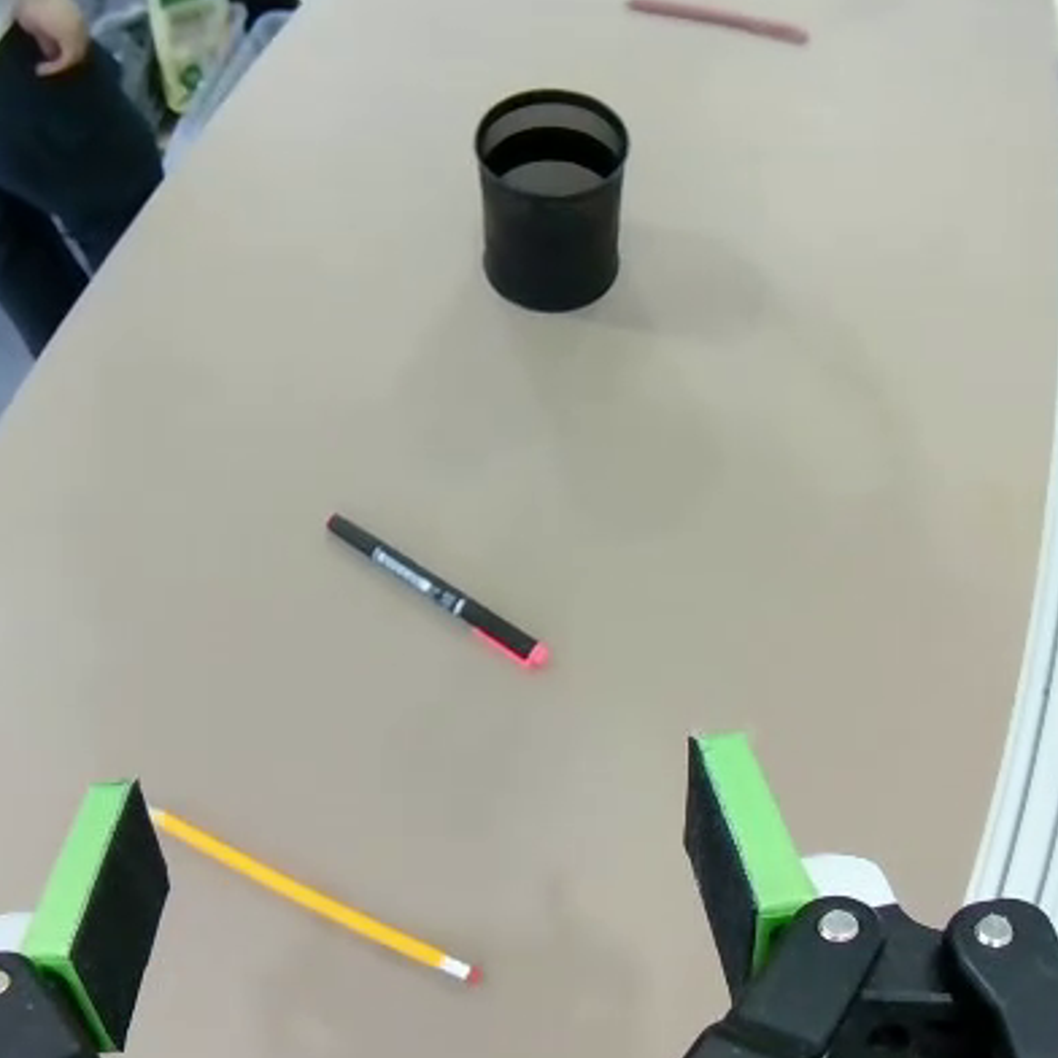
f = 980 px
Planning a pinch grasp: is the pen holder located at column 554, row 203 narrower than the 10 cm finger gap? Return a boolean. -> true
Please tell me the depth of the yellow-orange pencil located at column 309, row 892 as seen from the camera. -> Around 43.5 cm.
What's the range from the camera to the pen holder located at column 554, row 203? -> About 48.0 cm from the camera.
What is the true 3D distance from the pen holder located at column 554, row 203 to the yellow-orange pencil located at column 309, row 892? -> Somewhere around 36.0 cm.
